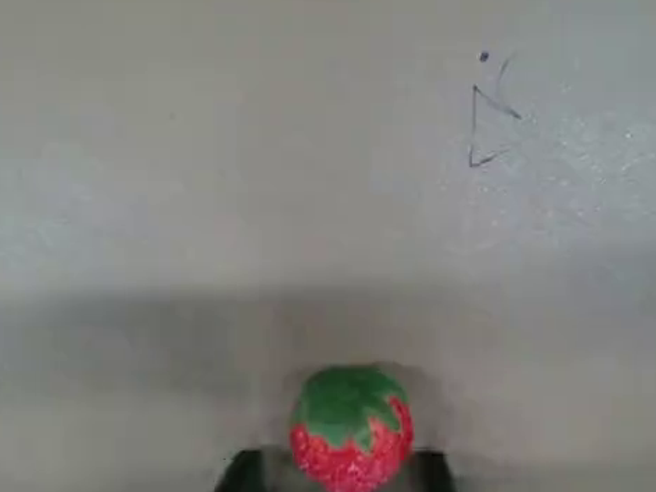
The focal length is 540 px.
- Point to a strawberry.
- (351,435)
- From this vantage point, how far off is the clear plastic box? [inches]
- not in frame
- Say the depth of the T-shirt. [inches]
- T-shirt not visible
